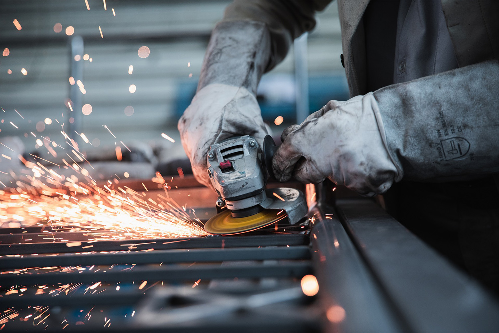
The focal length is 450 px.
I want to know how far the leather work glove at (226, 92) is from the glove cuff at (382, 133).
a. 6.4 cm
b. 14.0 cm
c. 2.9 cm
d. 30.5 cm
d.

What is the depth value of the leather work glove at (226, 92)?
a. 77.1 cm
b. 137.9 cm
a.

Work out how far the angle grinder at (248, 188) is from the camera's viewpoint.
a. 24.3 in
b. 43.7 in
a.

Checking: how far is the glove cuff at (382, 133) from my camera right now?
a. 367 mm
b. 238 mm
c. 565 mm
c.

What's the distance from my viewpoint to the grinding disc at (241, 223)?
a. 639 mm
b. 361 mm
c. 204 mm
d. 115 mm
a.

